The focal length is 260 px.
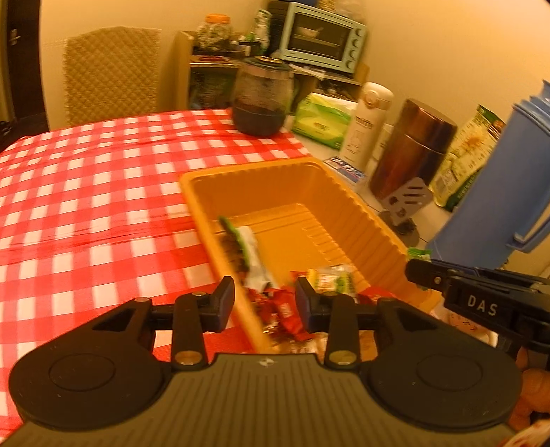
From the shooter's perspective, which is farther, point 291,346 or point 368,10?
point 368,10

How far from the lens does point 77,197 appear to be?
0.310 meters

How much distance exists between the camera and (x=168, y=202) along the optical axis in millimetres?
346

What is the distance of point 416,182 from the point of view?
37.7 cm

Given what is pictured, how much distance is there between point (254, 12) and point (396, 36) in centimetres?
71.2

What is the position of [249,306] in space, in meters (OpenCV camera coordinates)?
(-0.020, 0.065, 0.198)

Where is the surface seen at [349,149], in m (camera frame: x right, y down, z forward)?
(0.152, -0.149, 0.503)

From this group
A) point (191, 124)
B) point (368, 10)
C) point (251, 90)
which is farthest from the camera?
point (368, 10)

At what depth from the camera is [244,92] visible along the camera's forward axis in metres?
0.477

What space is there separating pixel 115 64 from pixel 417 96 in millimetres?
1275

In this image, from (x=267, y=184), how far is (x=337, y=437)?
13.16 inches

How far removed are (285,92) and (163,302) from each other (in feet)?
1.463

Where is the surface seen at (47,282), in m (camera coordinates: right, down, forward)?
(-0.257, 0.070, 0.210)

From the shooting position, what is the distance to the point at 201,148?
1.501 ft

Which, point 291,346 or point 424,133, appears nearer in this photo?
point 291,346

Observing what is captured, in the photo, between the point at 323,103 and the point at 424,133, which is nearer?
the point at 424,133

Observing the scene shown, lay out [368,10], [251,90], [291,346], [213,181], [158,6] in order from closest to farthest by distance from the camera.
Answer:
[291,346] → [213,181] → [251,90] → [158,6] → [368,10]

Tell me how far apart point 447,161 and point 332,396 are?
656mm

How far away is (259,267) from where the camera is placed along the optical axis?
27.5cm

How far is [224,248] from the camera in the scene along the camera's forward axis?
1.018 feet

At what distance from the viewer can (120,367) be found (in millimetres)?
50

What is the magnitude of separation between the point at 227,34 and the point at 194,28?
0.703ft

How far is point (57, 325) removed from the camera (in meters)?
0.185
